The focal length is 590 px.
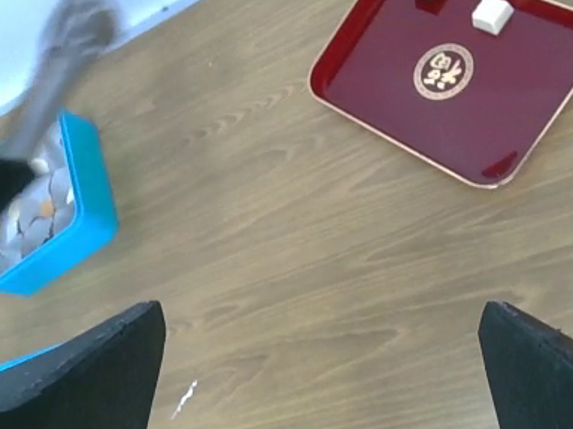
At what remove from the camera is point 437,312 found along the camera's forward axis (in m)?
0.43

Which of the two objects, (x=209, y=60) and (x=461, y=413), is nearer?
(x=461, y=413)

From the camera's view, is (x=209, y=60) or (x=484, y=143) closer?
(x=484, y=143)

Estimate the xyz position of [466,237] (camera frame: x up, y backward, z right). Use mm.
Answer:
(-16, -430, 138)

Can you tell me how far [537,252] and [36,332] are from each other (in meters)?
0.53

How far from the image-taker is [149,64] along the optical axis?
67.8cm

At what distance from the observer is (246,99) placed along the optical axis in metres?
0.58

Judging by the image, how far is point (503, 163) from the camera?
426 millimetres

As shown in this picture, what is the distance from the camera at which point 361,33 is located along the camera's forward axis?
1.687 ft

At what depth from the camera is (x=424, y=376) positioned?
41.5cm

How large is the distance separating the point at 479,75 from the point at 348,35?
4.96 inches

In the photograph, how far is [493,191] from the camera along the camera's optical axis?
16.90 inches

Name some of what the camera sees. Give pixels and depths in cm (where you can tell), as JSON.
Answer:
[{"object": "open blue box", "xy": [96, 210]}, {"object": "red tray", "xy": [506, 91], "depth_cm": 43.5}]

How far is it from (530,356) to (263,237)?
42.1 cm

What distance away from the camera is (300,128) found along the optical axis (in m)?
0.54

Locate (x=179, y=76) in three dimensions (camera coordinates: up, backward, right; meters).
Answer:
(0.151, -0.647, -0.113)

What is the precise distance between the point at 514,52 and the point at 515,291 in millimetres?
184

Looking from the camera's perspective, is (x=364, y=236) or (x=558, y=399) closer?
(x=558, y=399)
